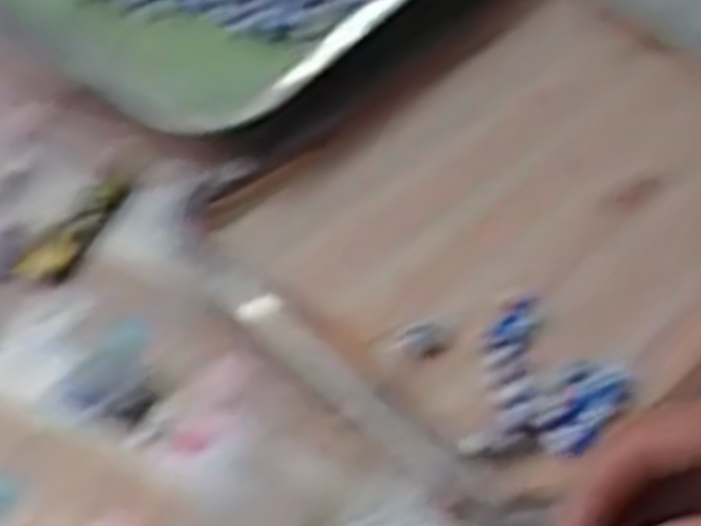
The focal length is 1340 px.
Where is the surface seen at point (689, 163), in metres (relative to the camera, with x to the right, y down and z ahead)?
(0.175, -0.051, 0.686)

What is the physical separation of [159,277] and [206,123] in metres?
0.077

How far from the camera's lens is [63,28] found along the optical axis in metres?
0.726

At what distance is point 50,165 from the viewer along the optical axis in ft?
2.240

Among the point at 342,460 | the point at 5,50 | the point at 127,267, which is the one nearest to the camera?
the point at 342,460

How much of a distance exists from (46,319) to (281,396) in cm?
12.2

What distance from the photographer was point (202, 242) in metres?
0.643

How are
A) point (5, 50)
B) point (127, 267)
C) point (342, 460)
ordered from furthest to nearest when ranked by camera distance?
point (5, 50), point (127, 267), point (342, 460)

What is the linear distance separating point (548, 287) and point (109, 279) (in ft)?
0.681

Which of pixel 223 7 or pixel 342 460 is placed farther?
pixel 223 7

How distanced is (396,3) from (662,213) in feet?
0.562

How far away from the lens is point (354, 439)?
57.5 centimetres

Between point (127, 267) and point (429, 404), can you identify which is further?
point (127, 267)

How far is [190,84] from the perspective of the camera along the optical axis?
69.3 cm

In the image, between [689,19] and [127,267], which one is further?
[689,19]

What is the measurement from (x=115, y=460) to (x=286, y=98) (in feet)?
0.631

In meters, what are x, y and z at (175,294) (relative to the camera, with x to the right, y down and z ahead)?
(-0.083, 0.015, 0.638)

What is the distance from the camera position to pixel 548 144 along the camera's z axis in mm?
688

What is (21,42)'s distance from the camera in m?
0.723

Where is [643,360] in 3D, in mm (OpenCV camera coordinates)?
(131, 44, 597)

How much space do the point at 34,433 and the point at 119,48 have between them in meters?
0.225

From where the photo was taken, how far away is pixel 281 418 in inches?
23.05

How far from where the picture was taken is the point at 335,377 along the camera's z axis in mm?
584
